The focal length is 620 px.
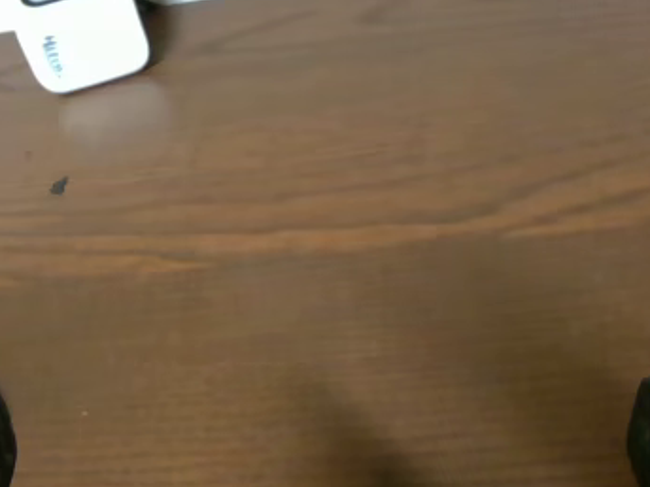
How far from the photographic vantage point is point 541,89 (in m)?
0.365

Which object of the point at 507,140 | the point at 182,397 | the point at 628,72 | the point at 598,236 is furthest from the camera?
the point at 628,72

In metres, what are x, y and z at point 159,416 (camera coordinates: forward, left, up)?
(0.246, 0.066, -0.069)

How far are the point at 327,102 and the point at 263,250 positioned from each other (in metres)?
0.132

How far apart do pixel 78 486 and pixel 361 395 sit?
0.111 meters

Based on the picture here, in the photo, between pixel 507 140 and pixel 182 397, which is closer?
pixel 182 397

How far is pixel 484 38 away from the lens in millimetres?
420

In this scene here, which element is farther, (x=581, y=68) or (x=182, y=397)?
(x=581, y=68)

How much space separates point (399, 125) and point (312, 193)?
0.074m

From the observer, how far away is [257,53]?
457 mm

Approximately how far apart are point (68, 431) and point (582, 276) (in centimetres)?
22.2

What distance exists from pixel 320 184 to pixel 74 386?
0.518 feet

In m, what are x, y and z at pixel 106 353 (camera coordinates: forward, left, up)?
(0.273, 0.097, -0.049)

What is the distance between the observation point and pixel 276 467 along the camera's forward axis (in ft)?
0.734

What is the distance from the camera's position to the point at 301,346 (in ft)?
0.850

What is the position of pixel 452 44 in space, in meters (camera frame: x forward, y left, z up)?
(0.420, -0.088, 0.138)

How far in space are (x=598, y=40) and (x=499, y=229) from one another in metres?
0.189

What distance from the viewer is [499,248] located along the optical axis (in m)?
0.281

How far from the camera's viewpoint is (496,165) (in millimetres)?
323

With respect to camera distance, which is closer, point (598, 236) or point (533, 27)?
point (598, 236)

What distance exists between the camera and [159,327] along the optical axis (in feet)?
0.916

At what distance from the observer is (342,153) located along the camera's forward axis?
1.152 ft

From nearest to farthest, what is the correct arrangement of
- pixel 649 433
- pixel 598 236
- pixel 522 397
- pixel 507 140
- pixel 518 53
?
pixel 649 433, pixel 522 397, pixel 598 236, pixel 507 140, pixel 518 53
